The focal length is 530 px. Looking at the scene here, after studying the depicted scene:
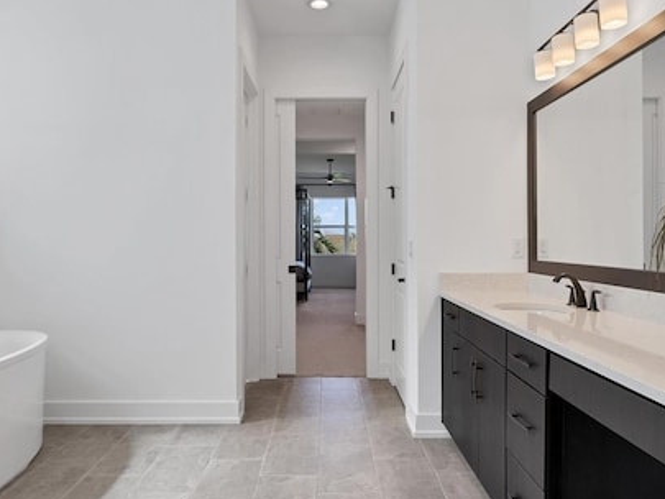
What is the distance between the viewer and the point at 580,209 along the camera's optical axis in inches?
100

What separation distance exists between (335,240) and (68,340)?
28.6 ft

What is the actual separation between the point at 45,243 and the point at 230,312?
4.08 ft

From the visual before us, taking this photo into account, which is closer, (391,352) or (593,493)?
(593,493)

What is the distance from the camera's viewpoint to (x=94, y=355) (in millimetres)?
3350

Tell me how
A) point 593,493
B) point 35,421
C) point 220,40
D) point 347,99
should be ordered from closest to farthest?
1. point 593,493
2. point 35,421
3. point 220,40
4. point 347,99

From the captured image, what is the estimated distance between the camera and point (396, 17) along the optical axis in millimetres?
3785

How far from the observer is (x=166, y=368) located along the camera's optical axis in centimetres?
336

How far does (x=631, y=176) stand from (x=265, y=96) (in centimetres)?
288

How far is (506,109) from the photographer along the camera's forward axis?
308cm

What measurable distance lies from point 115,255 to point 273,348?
5.20ft

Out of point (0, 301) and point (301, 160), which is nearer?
point (0, 301)

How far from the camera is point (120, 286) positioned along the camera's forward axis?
11.0 feet

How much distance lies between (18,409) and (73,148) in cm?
158

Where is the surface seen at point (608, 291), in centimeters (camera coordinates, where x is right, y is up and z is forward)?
(118, -18, 231)

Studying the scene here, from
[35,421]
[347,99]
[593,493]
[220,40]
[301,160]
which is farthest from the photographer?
[301,160]

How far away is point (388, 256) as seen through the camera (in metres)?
4.27

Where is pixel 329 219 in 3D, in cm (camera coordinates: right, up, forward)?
(-8, 70, 1197)

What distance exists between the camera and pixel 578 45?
238 centimetres

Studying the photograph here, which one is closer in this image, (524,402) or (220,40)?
(524,402)

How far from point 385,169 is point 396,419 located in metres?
1.90

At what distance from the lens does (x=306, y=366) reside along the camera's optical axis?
4749 mm

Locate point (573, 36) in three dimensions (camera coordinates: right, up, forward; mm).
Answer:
(1141, 1008, 2500)
